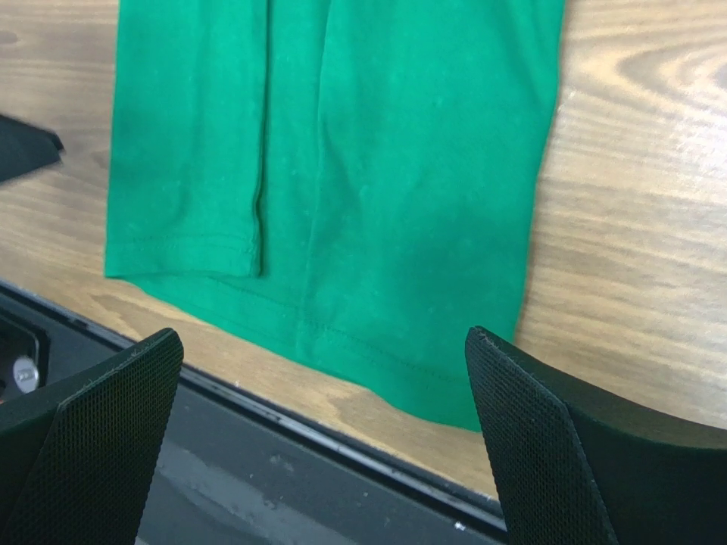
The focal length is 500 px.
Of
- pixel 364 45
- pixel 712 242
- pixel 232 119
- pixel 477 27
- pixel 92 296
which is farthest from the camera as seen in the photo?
pixel 92 296

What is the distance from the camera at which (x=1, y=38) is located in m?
0.336

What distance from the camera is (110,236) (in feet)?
0.988

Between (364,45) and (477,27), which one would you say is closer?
(477,27)

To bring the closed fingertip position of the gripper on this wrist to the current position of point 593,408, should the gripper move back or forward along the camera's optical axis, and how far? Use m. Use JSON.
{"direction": "back", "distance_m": 0.062}

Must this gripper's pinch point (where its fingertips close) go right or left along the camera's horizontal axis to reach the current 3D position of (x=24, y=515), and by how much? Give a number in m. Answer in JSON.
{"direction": "left", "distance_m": 0.041}

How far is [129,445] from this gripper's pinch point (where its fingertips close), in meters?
0.059

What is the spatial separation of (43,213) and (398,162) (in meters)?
0.271

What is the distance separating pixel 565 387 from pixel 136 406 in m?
0.096

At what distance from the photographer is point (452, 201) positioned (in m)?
0.213

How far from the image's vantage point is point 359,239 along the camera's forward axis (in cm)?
23.4

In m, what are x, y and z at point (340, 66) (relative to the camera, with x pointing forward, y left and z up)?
(0.229, 0.011, 0.096)

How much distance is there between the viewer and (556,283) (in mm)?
205

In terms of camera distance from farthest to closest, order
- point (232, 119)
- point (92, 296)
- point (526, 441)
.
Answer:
point (92, 296)
point (232, 119)
point (526, 441)

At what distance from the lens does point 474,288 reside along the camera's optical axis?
214 mm

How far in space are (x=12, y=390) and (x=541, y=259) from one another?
1.314ft

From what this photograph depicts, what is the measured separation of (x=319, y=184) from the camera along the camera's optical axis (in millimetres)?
240

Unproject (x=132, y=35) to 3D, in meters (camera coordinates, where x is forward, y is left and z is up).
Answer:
(0.280, 0.135, 0.139)

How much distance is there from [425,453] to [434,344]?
5.8 cm

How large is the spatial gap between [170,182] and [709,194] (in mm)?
256

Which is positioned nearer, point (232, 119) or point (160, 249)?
point (232, 119)

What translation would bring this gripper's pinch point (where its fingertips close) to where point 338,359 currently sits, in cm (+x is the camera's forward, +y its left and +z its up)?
(9.4, 0.0, -2.2)

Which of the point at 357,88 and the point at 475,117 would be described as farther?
the point at 357,88

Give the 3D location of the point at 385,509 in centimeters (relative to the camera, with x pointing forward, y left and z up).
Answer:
(25.2, -1.1, -12.1)

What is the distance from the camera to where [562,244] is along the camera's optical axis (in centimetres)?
20.2

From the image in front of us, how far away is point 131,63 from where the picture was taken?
0.927 feet

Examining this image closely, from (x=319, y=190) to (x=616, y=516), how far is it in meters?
0.193
